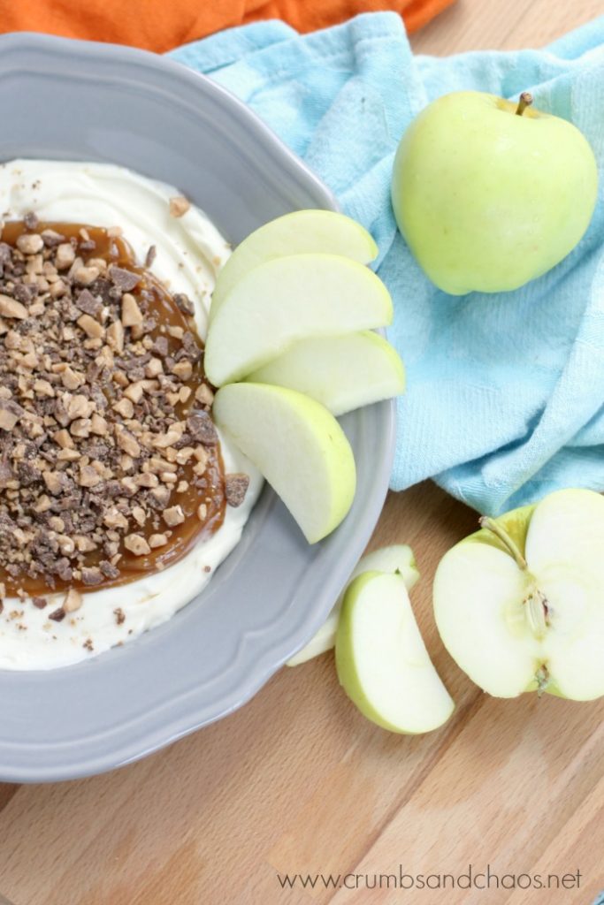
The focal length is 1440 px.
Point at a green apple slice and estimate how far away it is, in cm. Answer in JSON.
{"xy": [291, 310], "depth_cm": 49.1}
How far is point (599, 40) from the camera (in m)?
0.55
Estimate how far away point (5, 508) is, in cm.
50.3
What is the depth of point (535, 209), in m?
0.50
